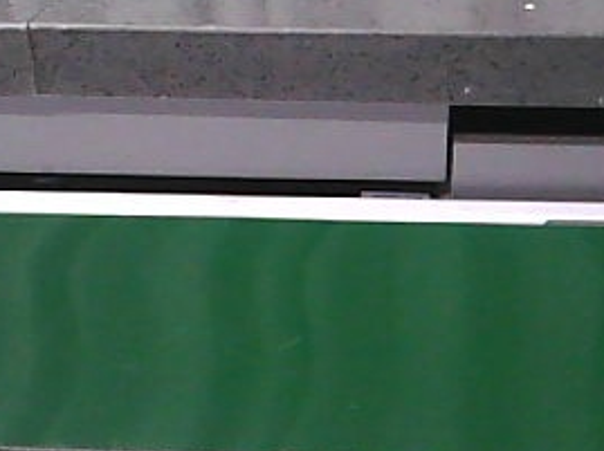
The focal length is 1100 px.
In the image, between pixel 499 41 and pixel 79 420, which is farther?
pixel 499 41

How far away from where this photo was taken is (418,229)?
41.7 centimetres

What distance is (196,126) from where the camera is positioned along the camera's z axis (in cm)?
60.7

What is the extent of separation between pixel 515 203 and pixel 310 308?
270 millimetres

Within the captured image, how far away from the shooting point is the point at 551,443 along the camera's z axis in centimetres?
29.9

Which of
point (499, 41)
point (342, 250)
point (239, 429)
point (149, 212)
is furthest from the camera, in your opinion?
point (149, 212)

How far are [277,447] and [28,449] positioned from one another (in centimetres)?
6.8

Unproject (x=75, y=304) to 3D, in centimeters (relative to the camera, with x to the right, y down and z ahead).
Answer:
(-7.6, 2.7, 37.3)

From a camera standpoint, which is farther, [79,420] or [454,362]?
[454,362]

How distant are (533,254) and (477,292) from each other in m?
0.035

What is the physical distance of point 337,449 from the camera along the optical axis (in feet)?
0.980

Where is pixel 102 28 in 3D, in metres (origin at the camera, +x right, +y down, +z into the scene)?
(-0.103, -0.102, 0.578)

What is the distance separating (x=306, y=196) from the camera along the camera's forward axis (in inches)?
24.63

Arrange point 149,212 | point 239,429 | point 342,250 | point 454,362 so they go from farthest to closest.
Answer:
point 149,212, point 342,250, point 454,362, point 239,429

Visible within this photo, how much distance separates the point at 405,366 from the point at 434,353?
1.2 centimetres

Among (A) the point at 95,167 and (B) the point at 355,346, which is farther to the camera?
(A) the point at 95,167

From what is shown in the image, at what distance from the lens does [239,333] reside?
0.355 m

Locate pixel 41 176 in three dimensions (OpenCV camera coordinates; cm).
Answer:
(-14.7, -2.8, 63.1)

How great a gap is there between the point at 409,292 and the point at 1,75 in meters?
0.309

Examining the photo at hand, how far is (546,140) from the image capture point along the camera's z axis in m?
0.597

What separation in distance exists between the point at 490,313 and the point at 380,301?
1.45 inches

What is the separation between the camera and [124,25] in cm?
58.2

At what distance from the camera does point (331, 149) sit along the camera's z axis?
0.608 meters
